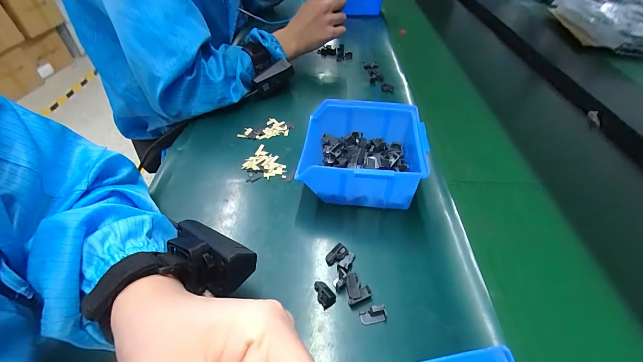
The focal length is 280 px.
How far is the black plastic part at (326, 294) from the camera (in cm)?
24.7
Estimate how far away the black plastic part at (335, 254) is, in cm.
27.1
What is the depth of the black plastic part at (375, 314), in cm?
23.4
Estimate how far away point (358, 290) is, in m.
0.244
